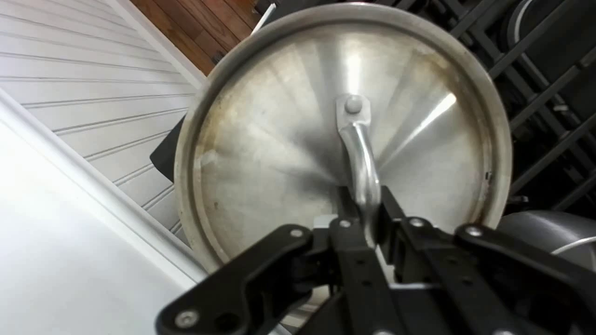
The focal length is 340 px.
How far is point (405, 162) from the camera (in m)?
0.179
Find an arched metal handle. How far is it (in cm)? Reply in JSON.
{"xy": [352, 105], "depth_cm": 16.8}
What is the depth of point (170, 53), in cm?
114.7
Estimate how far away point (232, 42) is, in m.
1.257
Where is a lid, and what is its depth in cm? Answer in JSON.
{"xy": [259, 169], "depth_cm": 18.5}
